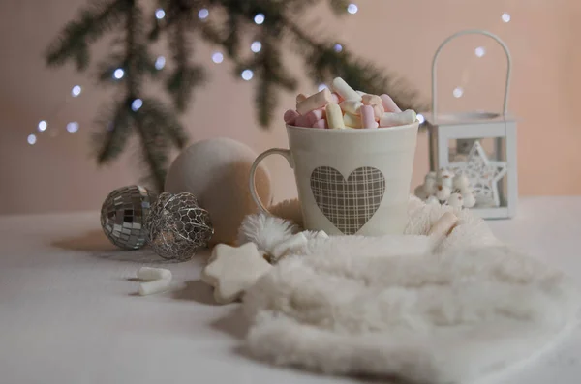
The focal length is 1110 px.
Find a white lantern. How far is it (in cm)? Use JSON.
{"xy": [477, 146], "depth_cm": 94.5}
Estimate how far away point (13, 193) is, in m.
1.412
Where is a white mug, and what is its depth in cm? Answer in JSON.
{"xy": [351, 177], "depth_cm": 78.8}
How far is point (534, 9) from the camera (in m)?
1.388
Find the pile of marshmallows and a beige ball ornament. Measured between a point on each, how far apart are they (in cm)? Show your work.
Pile of marshmallows: at (347, 109), depth ≈ 79.8 cm
Beige ball ornament: at (220, 183), depth ≈ 86.9 cm
Difference across the image ≈ 10.9 cm
Depth difference = 86.9 - 79.8 = 7.1 cm
Total distance = √(difference across the image² + depth difference²) = √(10.9² + 7.1²) = 13.0 cm
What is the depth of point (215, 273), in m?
0.745
